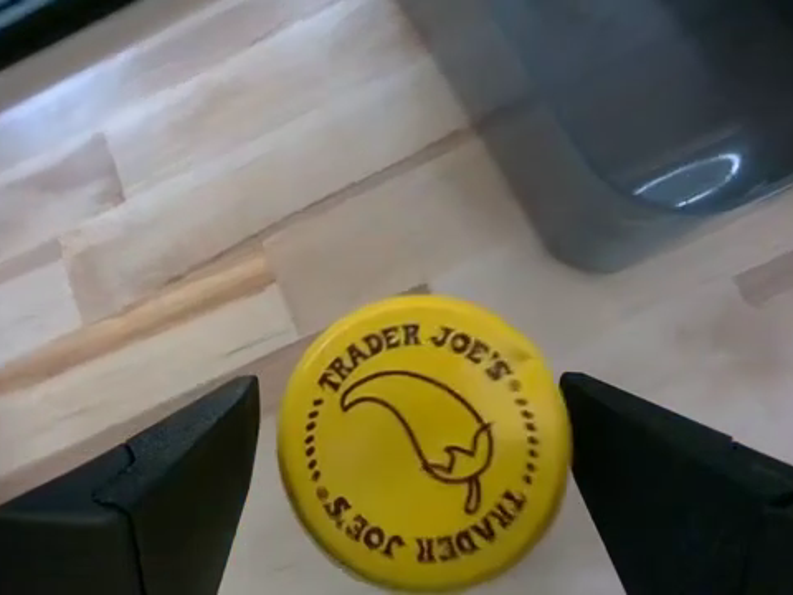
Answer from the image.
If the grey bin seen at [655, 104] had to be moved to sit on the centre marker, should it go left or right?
Left

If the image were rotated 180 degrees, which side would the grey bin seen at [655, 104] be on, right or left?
Left

